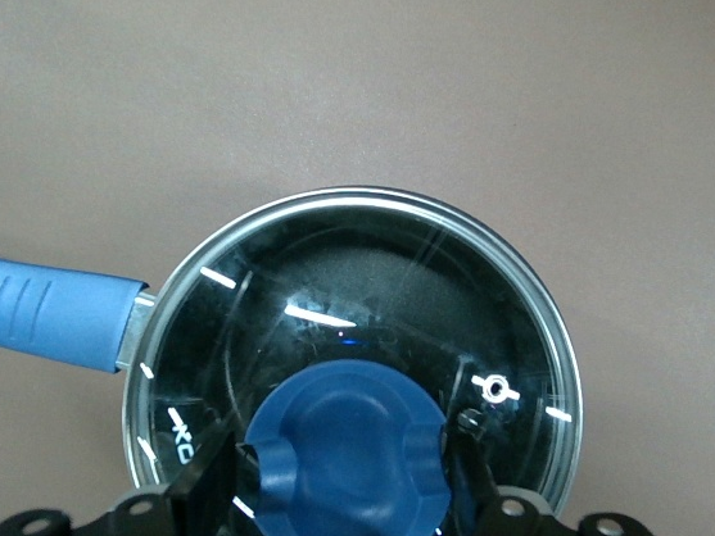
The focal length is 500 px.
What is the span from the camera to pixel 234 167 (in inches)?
10.87

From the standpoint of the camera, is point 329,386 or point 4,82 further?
point 4,82

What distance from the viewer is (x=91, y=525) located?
0.115 metres

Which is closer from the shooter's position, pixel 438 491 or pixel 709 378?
pixel 438 491

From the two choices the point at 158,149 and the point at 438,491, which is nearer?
the point at 438,491

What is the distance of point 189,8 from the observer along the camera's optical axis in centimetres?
27.3

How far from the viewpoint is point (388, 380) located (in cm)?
14.8

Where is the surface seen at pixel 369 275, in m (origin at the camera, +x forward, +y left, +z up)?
(0.197, -0.005, -0.003)

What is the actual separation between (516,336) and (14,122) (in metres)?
0.286

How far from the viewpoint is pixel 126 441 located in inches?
7.70

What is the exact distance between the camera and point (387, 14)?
271 mm

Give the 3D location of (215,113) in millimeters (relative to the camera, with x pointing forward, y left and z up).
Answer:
(275, 78, 85)

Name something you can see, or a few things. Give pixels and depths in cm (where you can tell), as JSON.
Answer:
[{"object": "blue knob", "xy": [344, 466], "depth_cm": 14.4}, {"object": "glass lid", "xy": [383, 285]}]

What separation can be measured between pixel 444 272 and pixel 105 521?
133 mm

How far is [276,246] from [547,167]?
0.539ft

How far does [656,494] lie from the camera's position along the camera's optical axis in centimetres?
27.6

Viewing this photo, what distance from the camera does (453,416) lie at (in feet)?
0.617

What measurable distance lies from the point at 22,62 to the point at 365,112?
19.1 centimetres
